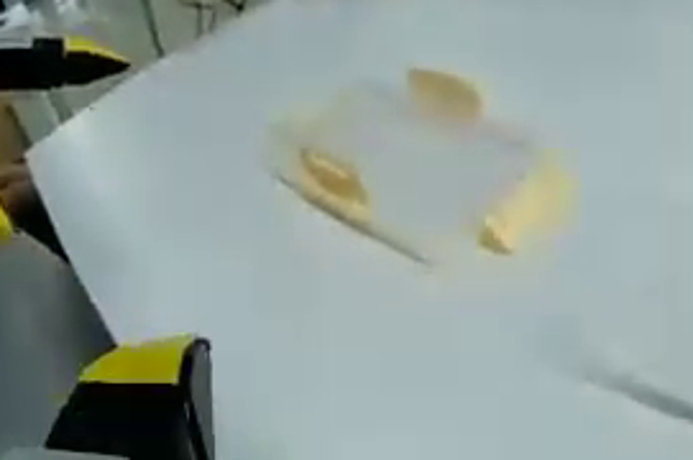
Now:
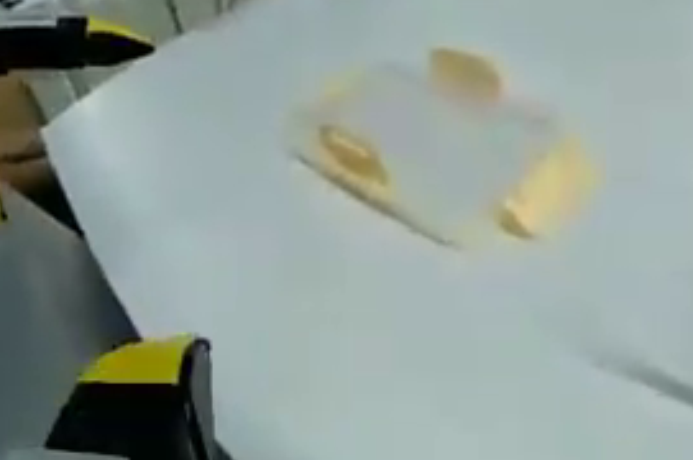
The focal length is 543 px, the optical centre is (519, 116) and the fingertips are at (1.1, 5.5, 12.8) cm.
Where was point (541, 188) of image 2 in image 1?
[521, 206]
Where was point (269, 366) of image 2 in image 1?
[258, 385]
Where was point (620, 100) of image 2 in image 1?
[598, 117]
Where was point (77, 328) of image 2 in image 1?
[62, 350]
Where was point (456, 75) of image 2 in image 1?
[435, 94]
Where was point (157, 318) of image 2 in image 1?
[145, 331]
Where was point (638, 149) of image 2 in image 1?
[616, 164]
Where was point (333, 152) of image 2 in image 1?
[313, 173]
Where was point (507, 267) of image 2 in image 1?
[488, 283]
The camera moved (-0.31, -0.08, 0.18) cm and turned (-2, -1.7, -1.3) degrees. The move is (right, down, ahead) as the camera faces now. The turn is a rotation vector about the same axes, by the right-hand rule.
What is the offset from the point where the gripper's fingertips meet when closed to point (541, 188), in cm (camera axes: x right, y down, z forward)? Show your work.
Match in image 1: (521, 206)
Lens distortion: small
With the camera's turn undone = (521, 206) rotated by (2, 1.7, 1.3) degrees = (535, 187)
Parallax in x = 535 - 541 = -6 px, too small to triangulate
Depth ~ 28.1 cm
Right of the camera = (x - centre x) * depth / focal length = (541 - 519) * 28.1 / 543 = 1.1 cm
Down from the camera = (y - centre y) * depth / focal length = (188 - 116) * 28.1 / 543 = 3.7 cm
Offset = (right, down, depth) - fingertips = (1.1, 3.7, 28.1) - (1.1, 5.5, 12.8) = (0.0, -1.8, 15.3) cm
Would the fingertips close on that exact spot? no
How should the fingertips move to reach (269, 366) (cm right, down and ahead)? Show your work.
Match in image 1: (258, 385)
Lens distortion: too large to triangulate
Depth ~ 20.4 cm
Right of the camera ~ -11.1 cm
Down from the camera ~ 11.1 cm
Offset = (right, down, depth) - fingertips = (-11.1, 11.1, 20.4) - (1.1, 5.5, 12.8) = (-12.2, 5.6, 7.6) cm
Would the fingertips close on that exact spot? no
